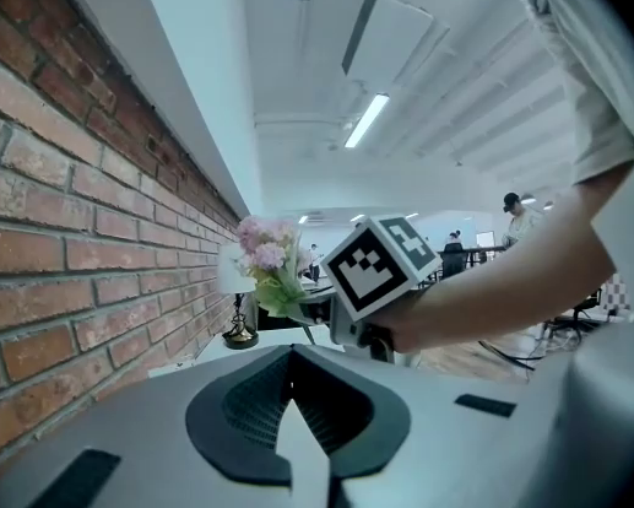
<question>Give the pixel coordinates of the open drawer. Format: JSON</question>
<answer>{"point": null}</answer>
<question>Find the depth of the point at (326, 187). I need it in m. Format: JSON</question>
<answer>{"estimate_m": 3.53}</answer>
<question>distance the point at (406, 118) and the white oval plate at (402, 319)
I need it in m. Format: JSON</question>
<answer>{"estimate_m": null}</answer>
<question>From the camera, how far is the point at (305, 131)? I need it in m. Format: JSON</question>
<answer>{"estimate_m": 2.53}</answer>
